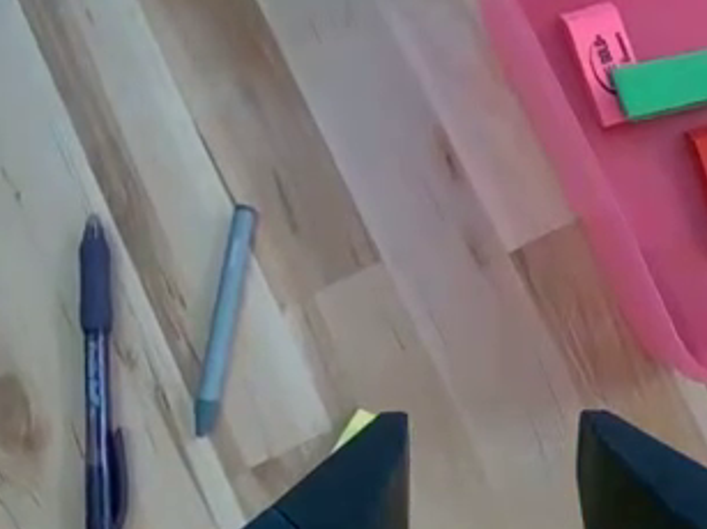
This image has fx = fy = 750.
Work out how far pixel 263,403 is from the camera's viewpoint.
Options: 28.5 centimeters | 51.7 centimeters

28.5 centimeters

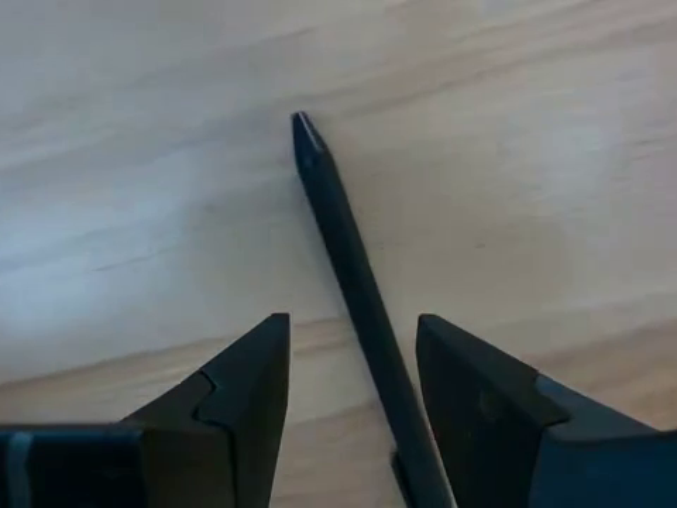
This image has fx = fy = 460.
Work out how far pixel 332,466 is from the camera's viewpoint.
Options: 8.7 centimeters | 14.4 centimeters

14.4 centimeters

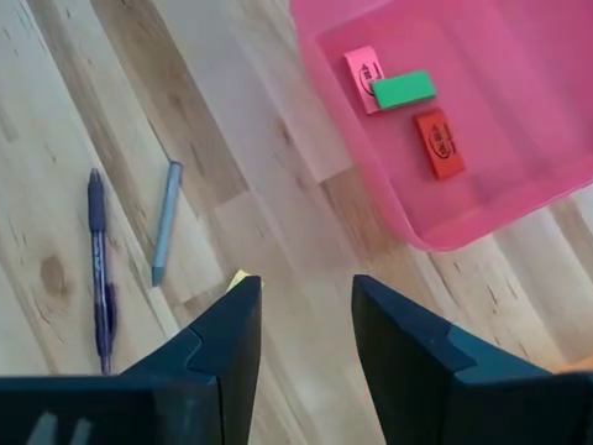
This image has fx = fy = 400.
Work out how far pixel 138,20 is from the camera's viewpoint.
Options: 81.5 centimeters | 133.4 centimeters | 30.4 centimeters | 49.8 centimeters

30.4 centimeters

